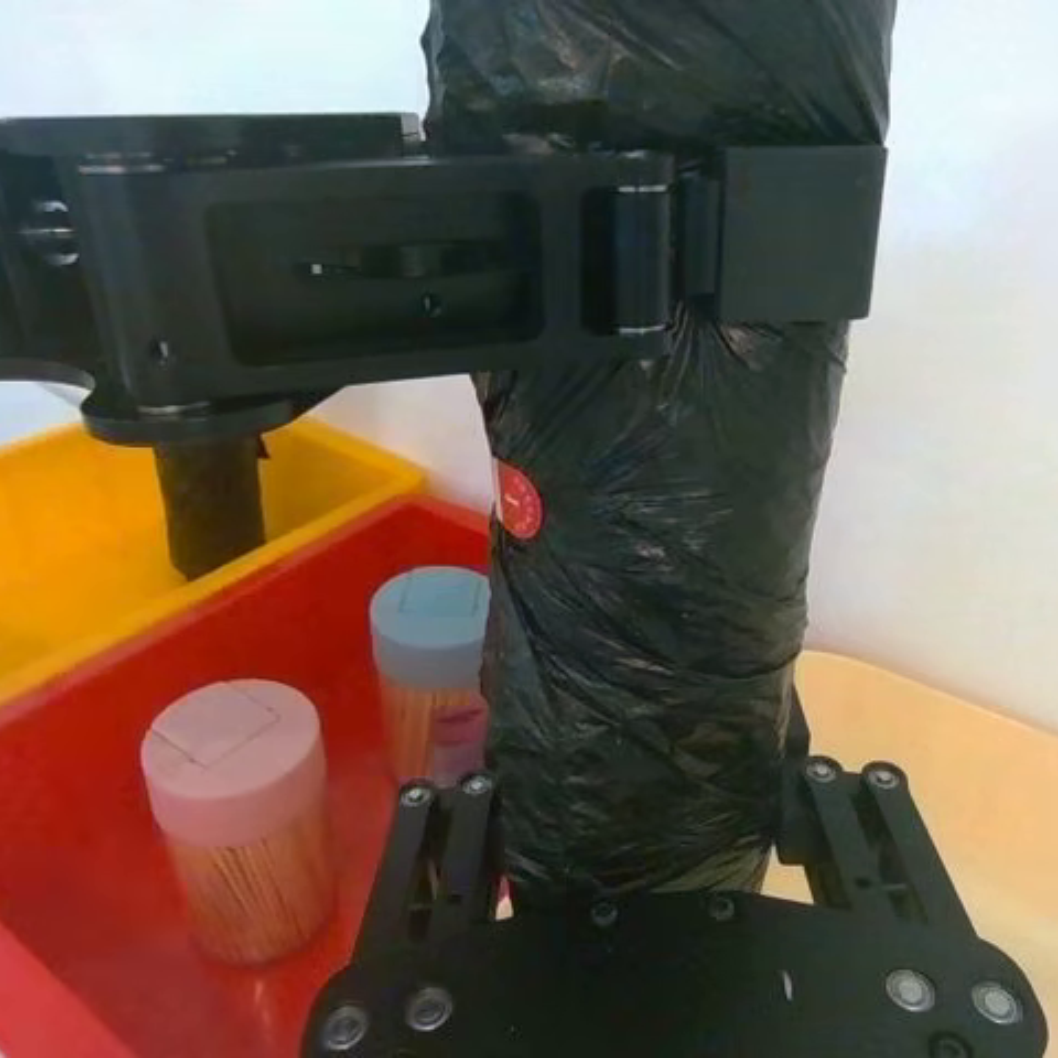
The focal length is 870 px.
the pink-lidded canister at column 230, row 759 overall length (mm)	89
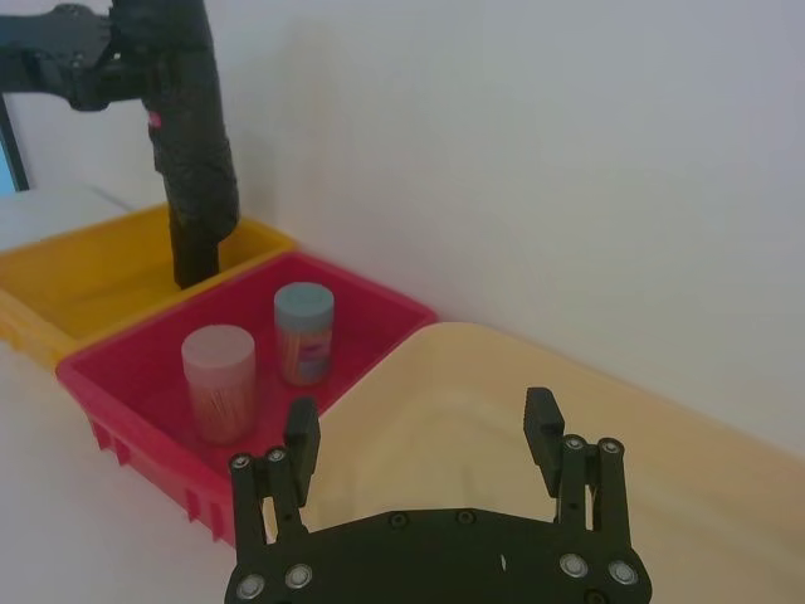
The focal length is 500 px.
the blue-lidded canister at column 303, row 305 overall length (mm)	88
